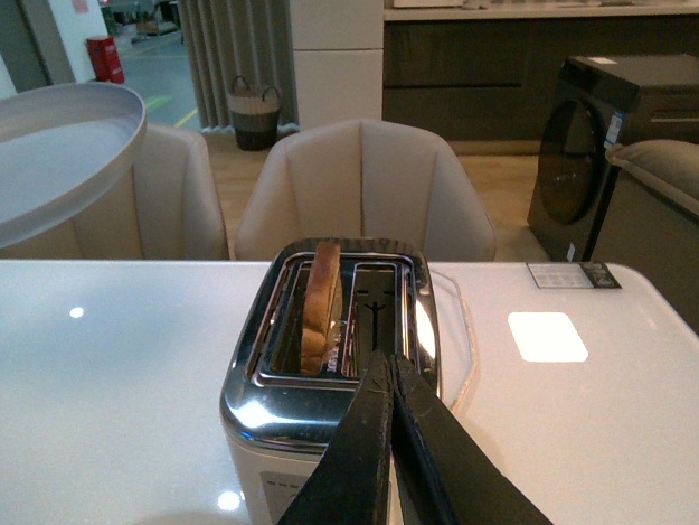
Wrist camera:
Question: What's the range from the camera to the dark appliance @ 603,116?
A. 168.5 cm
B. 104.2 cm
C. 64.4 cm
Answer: A

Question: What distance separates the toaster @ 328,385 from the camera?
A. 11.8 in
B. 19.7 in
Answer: A

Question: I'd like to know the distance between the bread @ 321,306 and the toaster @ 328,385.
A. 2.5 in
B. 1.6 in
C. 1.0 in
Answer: A

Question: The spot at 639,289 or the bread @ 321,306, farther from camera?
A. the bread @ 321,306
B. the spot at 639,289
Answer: B

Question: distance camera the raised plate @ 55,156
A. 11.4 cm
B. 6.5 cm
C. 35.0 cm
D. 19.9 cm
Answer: C

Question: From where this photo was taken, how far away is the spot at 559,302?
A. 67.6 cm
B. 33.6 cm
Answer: A

